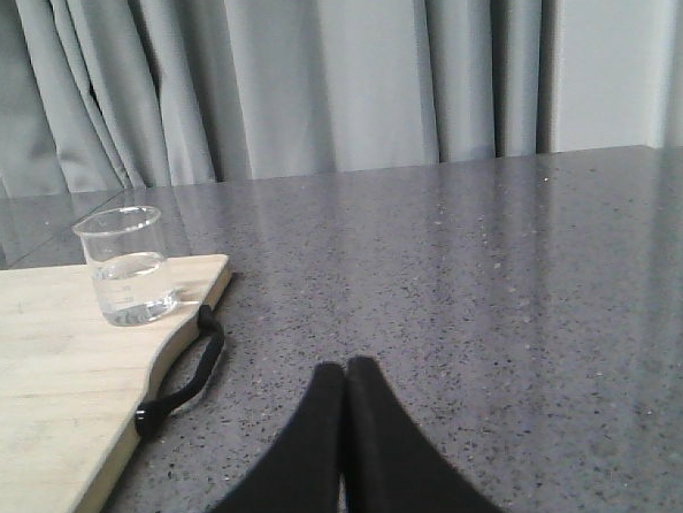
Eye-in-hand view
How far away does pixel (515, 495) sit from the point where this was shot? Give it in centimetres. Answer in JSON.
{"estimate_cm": 21.4}
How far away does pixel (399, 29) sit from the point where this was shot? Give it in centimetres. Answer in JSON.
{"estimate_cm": 66.8}
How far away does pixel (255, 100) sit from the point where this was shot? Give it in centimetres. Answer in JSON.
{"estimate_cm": 70.3}
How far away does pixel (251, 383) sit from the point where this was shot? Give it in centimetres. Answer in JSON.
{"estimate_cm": 30.2}
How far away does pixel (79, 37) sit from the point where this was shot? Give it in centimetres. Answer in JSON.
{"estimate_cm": 67.6}
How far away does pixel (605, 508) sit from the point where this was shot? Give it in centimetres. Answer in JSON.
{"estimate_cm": 20.4}
